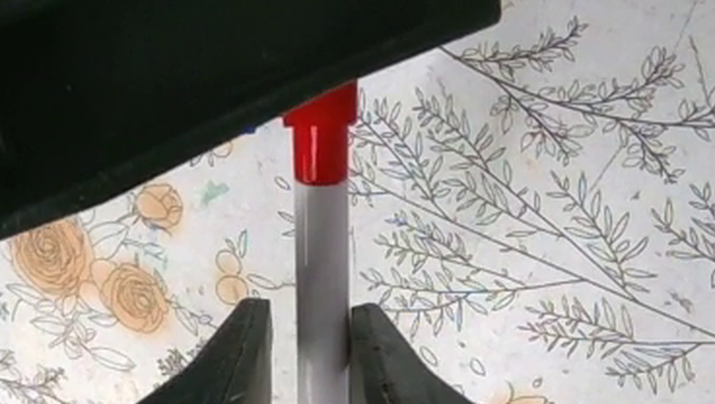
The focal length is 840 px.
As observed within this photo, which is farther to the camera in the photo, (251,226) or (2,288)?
(2,288)

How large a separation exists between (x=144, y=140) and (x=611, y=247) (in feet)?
0.544

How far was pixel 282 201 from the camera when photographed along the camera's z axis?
0.272 m

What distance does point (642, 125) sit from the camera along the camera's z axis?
0.225 metres

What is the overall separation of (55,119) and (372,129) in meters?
0.157

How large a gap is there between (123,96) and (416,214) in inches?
6.24

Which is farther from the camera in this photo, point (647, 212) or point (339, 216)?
point (647, 212)

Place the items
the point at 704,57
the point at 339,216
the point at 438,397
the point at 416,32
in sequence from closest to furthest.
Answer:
the point at 438,397, the point at 416,32, the point at 339,216, the point at 704,57

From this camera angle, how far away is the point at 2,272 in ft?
1.075

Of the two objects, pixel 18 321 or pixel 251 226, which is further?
pixel 18 321

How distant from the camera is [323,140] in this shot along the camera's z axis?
0.440ft

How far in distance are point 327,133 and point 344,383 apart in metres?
0.046

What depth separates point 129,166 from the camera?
101mm

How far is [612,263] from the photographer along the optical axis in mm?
238

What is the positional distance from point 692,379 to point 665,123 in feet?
0.240

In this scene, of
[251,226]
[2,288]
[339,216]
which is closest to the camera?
[339,216]

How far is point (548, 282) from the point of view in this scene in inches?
9.70

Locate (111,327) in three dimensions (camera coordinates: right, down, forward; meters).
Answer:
(-0.093, 0.048, 0.313)

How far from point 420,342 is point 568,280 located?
51 millimetres

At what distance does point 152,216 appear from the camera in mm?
292

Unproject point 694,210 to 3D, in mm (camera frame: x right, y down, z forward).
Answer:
(89, 2, 226)

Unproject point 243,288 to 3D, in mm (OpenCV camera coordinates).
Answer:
(-39, 30, 286)

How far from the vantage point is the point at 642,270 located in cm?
23.5
